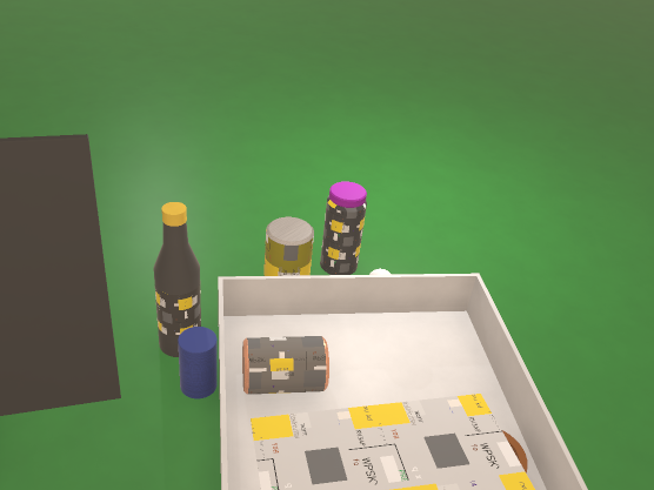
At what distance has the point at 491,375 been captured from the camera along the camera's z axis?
984 millimetres

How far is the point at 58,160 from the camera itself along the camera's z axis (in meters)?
0.590

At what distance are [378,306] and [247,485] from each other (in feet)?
1.206

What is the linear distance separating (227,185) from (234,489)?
2.261 ft

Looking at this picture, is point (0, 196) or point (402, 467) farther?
point (402, 467)

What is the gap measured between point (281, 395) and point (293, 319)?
15.4 cm

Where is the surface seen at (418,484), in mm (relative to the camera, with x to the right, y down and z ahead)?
(100, 263, 747)

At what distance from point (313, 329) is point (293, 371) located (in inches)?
6.15

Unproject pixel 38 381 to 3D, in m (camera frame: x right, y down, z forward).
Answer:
(-0.310, 0.146, 0.729)

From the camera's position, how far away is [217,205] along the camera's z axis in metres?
1.284

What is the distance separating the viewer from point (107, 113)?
1547mm

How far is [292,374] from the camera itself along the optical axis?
877 mm

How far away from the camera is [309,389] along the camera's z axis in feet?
2.938

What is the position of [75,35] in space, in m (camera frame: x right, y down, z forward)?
(-0.703, -0.586, 1.913)

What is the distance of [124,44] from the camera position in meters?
1.897

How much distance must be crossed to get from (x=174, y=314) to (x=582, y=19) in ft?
7.081

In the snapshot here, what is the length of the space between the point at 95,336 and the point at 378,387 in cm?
40.2

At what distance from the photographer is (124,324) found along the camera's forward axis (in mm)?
1002

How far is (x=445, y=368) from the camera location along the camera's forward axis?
987 mm
